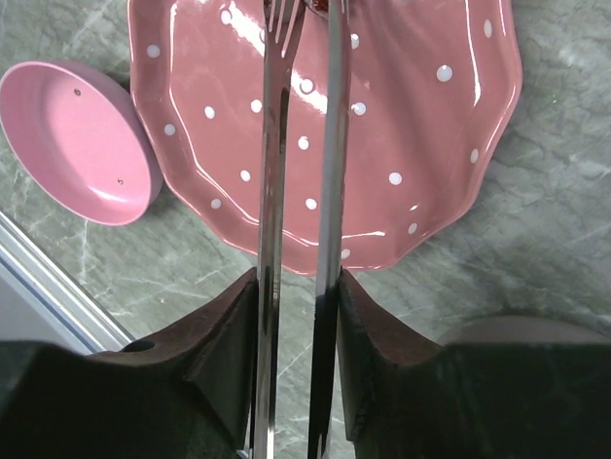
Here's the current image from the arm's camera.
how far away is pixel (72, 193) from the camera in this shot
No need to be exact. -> Estimated at 0.29 m.
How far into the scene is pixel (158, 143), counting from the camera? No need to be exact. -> About 0.23 m.
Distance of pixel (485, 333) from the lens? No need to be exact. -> 0.20 m or so.
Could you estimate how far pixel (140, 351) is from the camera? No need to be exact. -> Pixel (140, 351) sits about 0.07 m away.
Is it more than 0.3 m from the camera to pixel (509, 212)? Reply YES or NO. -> NO
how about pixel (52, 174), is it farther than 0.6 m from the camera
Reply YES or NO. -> NO
